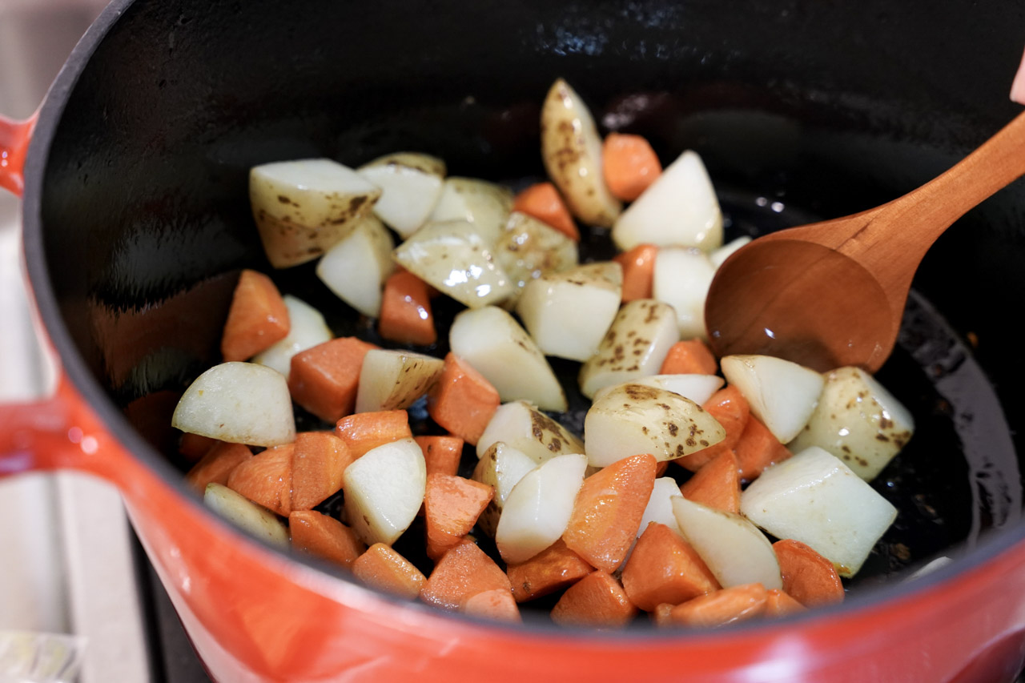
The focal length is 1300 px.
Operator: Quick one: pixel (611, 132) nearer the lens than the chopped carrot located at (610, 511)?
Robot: Nope.
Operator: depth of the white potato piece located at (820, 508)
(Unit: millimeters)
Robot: 357 millimeters.
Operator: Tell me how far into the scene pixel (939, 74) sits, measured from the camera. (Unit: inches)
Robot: 16.2 inches.
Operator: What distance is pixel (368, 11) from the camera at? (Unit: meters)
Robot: 0.410 meters.
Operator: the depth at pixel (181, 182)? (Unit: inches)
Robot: 15.0 inches.
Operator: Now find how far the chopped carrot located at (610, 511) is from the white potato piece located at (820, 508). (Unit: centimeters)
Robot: 6.4 centimeters.
